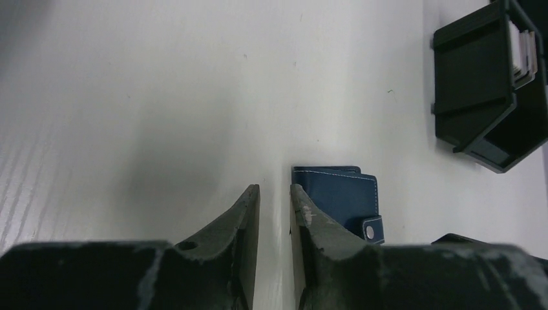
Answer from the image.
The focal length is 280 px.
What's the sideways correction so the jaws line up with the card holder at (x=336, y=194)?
Right 1.8 inches
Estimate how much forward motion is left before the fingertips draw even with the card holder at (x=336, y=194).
1.1 inches
